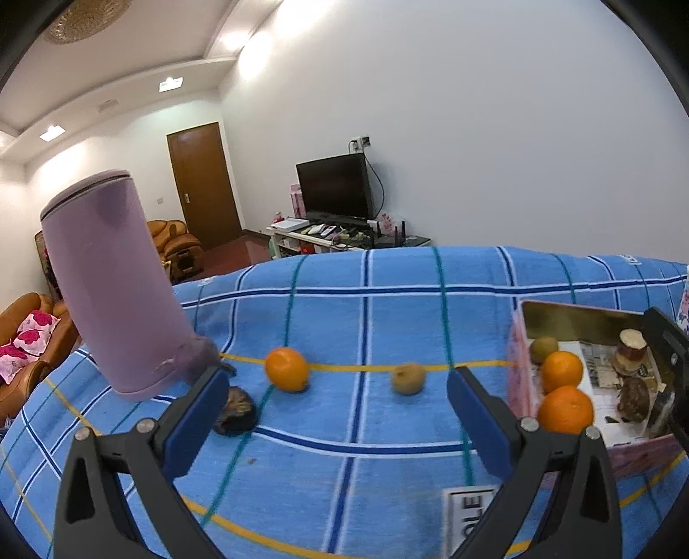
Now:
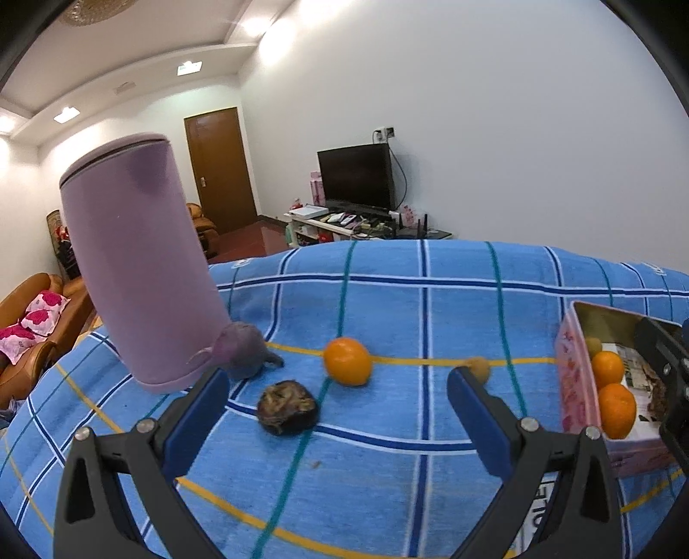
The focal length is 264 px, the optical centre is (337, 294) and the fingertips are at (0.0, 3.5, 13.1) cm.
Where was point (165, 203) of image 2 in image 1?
[128, 234]
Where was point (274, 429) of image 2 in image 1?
[218, 428]
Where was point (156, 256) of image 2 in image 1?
[123, 280]
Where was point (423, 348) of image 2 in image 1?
[361, 355]
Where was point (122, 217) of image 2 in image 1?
[93, 248]
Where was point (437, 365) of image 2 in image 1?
[374, 371]
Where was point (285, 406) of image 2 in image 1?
[226, 408]
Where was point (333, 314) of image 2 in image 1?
[280, 325]
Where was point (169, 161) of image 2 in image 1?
[130, 195]
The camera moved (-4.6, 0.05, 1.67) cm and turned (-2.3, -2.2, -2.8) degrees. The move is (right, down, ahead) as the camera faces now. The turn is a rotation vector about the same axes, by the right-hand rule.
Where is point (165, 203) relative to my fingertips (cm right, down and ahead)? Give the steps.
Same point in image 1: (128, 234)
Lens distortion: too large to triangulate
Depth ≈ 17.5 cm
Right of the camera ≈ -14.3 cm
Down from the camera ≈ -7.6 cm
From the fingertips = (right, down, depth) − fingertips = (-14.3, -7.6, 17.5) − (0.0, 3.5, 13.1) = (-14.3, -11.1, 4.4) cm
Between the fingers? no
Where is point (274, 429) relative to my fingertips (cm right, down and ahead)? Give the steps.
Same point in image 1: (218, 428)
Lens distortion: too large to triangulate
Depth ≈ 15.2 cm
Right of the camera ≈ -4.1 cm
Down from the camera ≈ 8.8 cm
From the fingertips = (right, down, depth) − fingertips = (-4.1, 8.8, 15.2) − (0.0, 3.5, 13.1) = (-4.1, 5.3, 2.1) cm
Between the fingers? no
